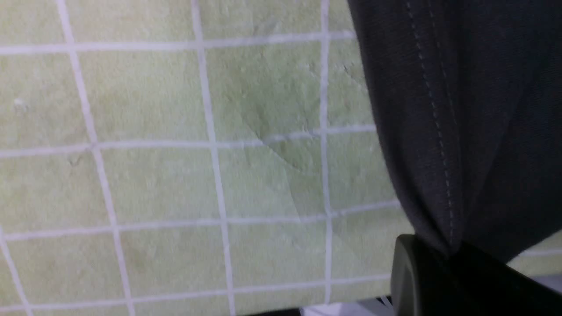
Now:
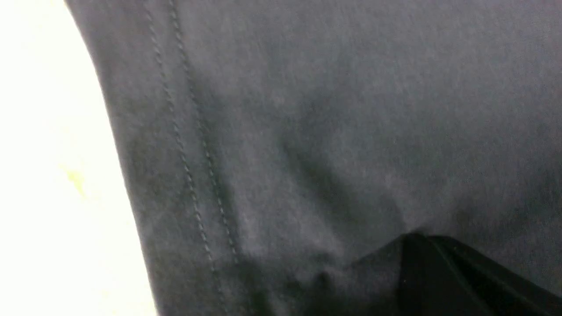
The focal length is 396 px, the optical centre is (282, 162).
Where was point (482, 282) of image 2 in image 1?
on the gripper
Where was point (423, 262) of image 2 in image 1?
on the gripper
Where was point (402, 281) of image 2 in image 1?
on the gripper
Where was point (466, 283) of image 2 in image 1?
on the gripper
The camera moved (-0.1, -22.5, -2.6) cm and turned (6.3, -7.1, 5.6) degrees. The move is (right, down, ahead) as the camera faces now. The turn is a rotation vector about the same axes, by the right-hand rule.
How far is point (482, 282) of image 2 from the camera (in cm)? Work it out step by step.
In image 1: it moves with the camera, so can't triangulate
Depth ≈ 9.2 cm
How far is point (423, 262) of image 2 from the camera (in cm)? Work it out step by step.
In image 1: it moves with the camera, so can't triangulate
Depth ≈ 10.0 cm
